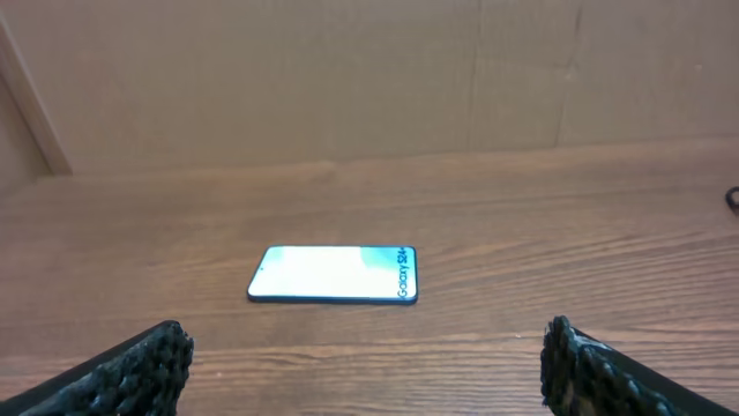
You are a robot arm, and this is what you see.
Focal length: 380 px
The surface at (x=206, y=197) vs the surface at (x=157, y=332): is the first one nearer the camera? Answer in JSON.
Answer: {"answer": false}
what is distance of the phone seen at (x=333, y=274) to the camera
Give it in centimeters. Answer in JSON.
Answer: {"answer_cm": 36.6}
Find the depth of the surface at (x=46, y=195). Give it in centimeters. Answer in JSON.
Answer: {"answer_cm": 58.0}
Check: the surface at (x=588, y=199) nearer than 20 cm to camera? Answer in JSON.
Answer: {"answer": false}
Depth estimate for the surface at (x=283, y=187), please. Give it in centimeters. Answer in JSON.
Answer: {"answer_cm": 54.9}
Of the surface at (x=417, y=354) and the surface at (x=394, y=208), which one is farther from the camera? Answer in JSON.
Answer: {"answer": "surface at (x=394, y=208)"}
